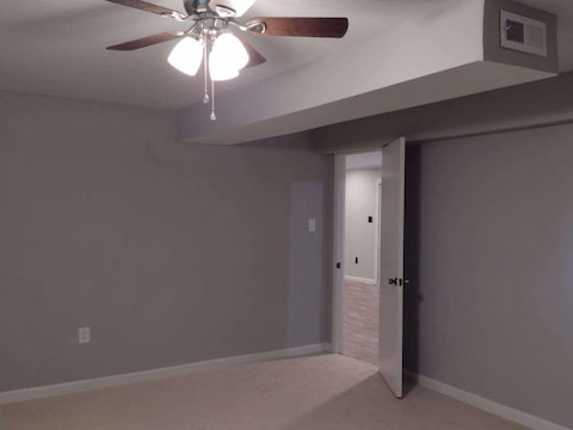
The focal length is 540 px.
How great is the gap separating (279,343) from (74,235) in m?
2.10

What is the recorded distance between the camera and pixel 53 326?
4097 millimetres

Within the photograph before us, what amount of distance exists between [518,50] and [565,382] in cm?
218

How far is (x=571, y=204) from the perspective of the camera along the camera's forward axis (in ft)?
10.5

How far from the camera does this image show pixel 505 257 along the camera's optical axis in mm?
3618

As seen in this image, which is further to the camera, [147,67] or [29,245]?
[29,245]

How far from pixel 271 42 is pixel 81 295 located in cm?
259

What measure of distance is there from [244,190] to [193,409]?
1.96m

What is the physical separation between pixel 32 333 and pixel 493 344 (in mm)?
3290

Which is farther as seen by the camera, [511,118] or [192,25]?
[511,118]

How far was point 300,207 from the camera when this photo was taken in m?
5.27

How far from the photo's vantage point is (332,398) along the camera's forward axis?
13.0 ft

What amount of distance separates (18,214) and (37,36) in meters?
1.74

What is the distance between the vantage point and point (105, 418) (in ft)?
11.8

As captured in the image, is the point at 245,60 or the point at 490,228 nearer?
the point at 245,60

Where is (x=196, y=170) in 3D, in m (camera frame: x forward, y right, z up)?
(4.70, -0.77, 0.39)

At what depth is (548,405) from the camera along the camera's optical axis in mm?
3315

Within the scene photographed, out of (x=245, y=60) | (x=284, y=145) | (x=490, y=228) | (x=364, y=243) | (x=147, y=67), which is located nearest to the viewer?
(x=245, y=60)

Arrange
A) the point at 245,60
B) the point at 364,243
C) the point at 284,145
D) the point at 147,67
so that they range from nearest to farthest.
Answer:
1. the point at 245,60
2. the point at 147,67
3. the point at 284,145
4. the point at 364,243

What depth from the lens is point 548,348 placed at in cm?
332

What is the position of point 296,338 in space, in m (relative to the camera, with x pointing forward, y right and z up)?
(5.24, 0.10, -1.20)

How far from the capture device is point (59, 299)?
13.5 ft

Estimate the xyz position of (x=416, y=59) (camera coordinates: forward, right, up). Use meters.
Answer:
(2.27, 0.55, 0.66)
